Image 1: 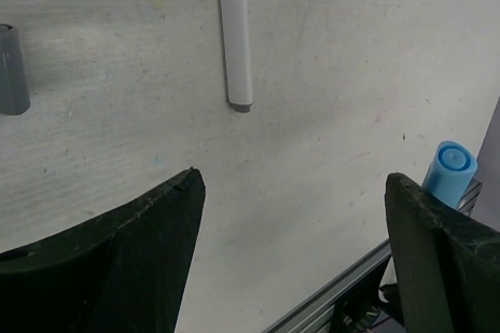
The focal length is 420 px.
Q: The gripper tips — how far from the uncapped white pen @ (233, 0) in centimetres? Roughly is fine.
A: 10
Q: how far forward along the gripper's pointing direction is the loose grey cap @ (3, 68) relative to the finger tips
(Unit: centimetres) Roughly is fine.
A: 3
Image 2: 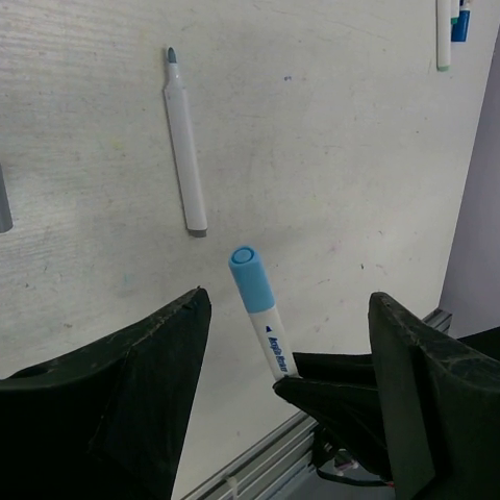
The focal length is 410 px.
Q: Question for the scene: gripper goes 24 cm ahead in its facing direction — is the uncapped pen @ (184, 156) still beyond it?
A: nope
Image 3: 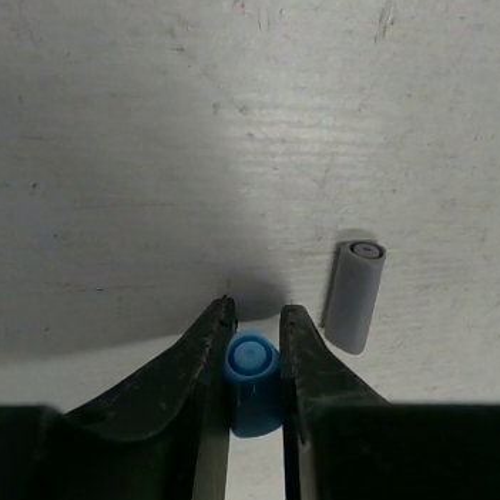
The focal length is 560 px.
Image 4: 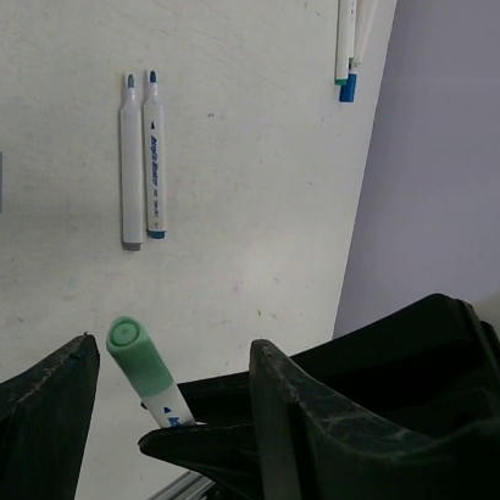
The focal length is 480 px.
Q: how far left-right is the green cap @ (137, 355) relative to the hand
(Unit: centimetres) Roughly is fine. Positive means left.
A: 1
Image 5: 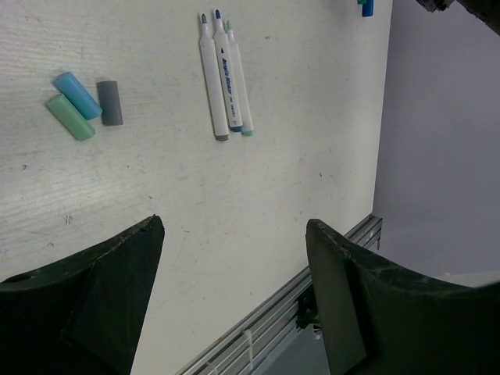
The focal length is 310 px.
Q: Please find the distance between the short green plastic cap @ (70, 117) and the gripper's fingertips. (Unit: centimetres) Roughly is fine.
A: 13
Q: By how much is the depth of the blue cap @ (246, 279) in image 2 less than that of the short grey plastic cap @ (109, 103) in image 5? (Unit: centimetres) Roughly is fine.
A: 5
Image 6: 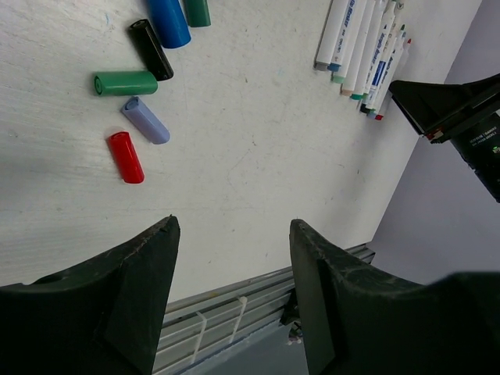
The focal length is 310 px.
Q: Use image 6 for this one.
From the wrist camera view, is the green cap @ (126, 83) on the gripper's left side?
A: yep
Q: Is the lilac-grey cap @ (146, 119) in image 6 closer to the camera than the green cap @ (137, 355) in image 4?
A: nope
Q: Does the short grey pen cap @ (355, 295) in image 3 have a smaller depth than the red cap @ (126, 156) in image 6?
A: yep
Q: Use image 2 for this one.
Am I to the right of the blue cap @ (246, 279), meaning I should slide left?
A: yep
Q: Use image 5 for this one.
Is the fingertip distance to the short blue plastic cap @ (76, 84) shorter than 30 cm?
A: yep
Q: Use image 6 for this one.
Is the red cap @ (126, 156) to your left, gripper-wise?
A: yep
